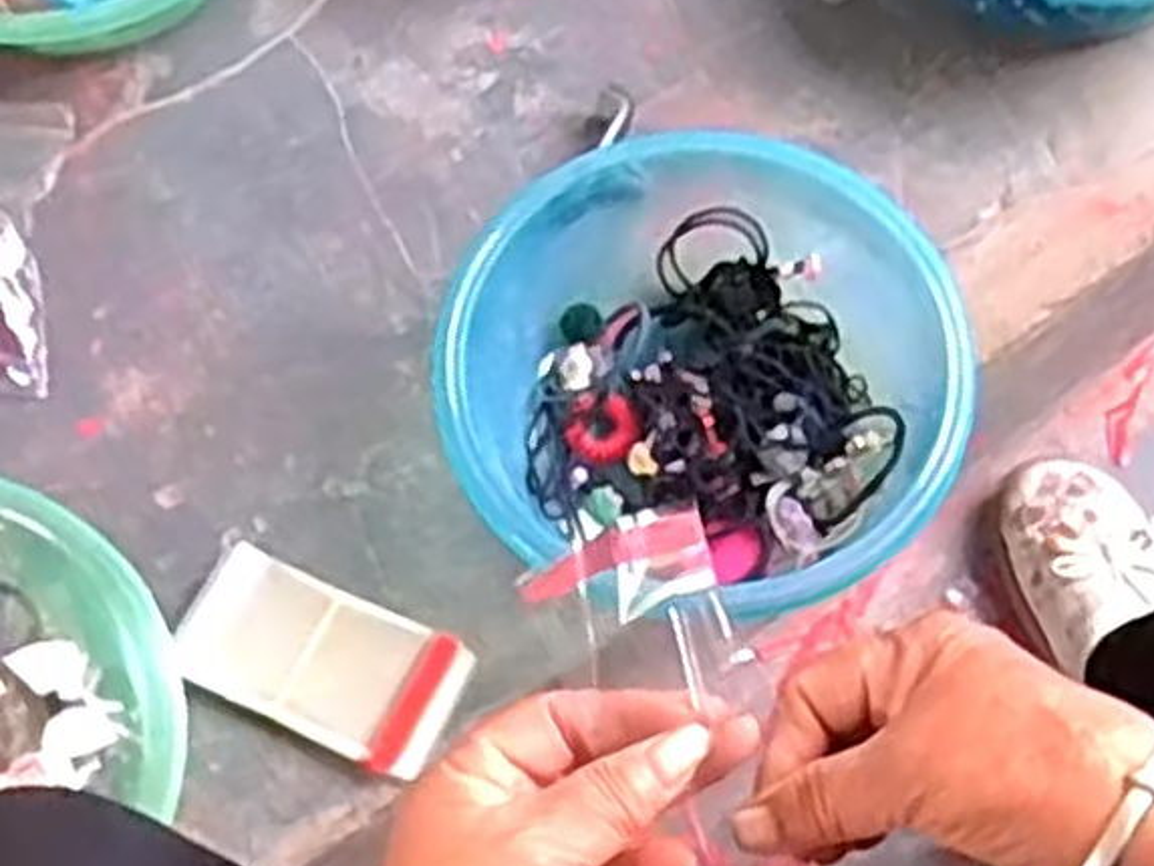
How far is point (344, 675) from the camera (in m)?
0.648
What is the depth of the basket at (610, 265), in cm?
66.5
